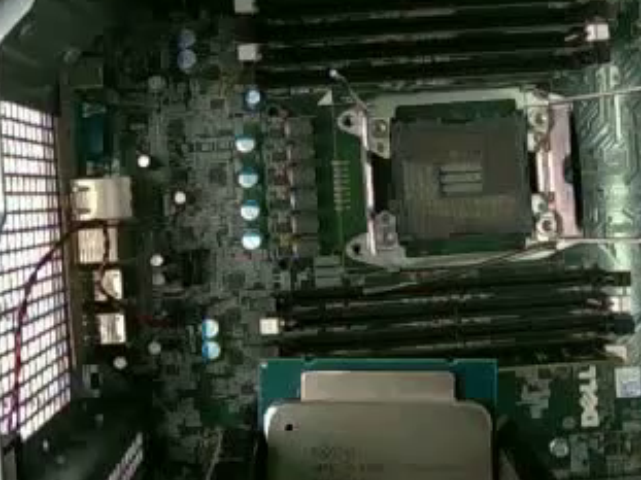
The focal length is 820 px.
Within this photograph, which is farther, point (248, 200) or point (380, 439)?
point (248, 200)

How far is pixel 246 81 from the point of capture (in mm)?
339

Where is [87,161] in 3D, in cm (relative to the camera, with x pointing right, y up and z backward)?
(-9.7, 3.3, -34.0)

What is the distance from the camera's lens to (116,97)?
350 millimetres

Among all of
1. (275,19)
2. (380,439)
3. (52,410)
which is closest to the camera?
(380,439)

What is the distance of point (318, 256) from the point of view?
355mm

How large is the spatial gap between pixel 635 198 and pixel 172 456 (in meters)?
0.231

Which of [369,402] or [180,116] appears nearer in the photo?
[369,402]

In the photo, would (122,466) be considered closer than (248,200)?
Yes

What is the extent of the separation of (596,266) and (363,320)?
10.4 cm

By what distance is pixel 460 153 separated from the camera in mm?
349

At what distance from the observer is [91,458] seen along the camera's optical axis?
29.1 centimetres

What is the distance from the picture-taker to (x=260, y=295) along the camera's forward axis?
1.167 feet

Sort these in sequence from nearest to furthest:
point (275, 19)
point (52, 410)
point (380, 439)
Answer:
point (380, 439)
point (52, 410)
point (275, 19)

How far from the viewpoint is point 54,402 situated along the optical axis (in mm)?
301

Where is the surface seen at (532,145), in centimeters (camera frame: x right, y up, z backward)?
(9.1, 4.1, -34.9)

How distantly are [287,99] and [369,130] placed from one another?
0.125ft

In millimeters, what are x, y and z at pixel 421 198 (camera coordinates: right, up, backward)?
(43, 18, -350)

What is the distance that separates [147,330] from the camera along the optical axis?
35.5 centimetres

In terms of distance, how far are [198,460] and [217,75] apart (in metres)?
0.167

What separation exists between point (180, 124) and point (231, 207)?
42 millimetres

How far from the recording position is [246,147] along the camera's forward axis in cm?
34.5

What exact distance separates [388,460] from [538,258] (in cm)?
21.9
